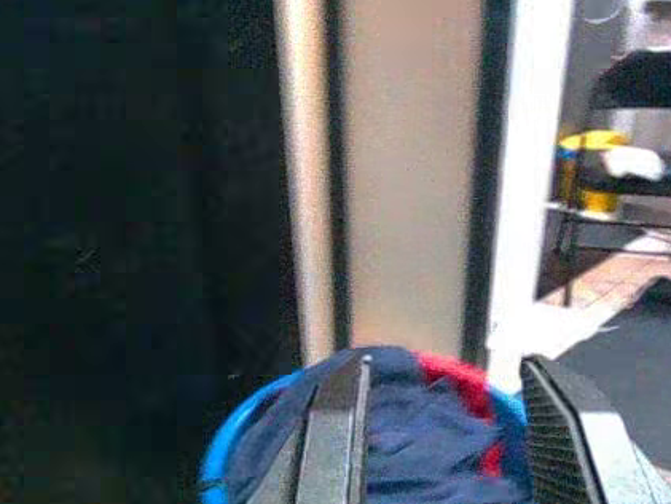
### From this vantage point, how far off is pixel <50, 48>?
18.1in.

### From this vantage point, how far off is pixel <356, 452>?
3.2in.

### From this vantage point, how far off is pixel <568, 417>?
3.4in.

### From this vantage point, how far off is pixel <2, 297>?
18.8in.

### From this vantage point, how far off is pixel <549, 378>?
3.8in.

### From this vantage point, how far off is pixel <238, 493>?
20.7in.

